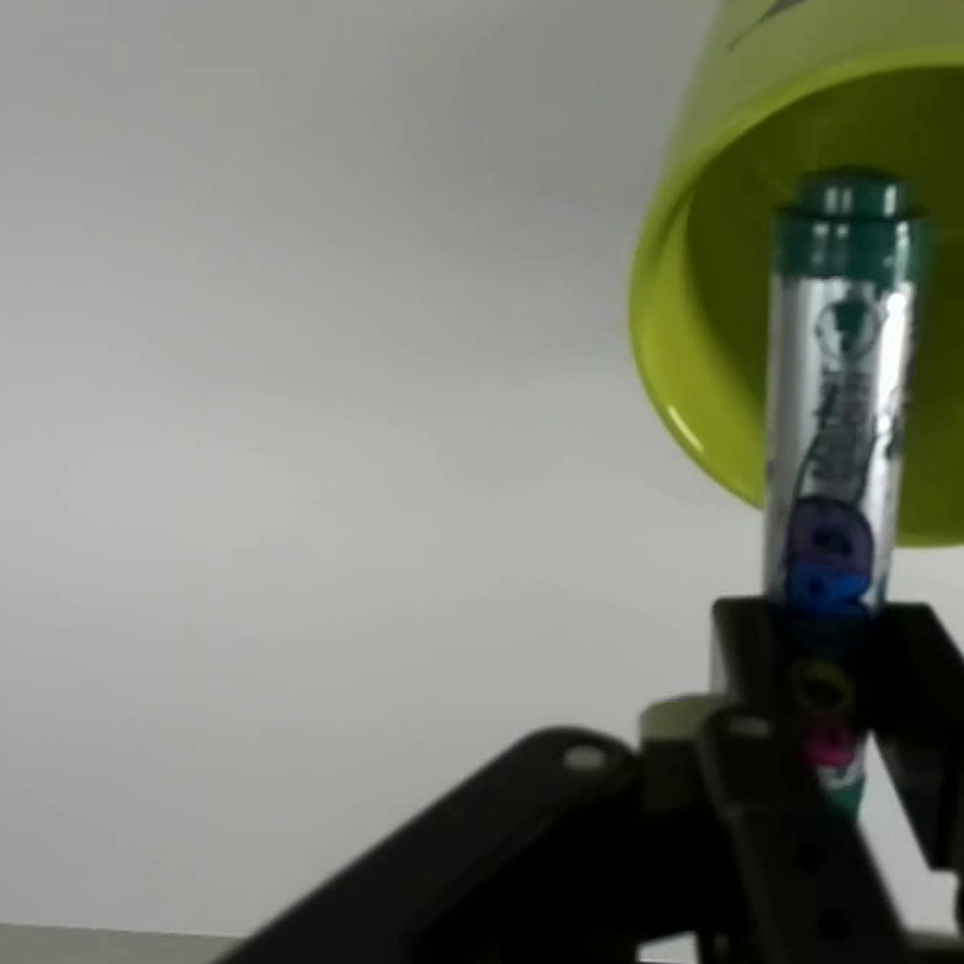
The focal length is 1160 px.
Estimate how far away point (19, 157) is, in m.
0.290
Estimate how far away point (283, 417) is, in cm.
34.0
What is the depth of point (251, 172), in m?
0.280
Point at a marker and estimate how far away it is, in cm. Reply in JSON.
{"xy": [850, 233], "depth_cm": 14.0}
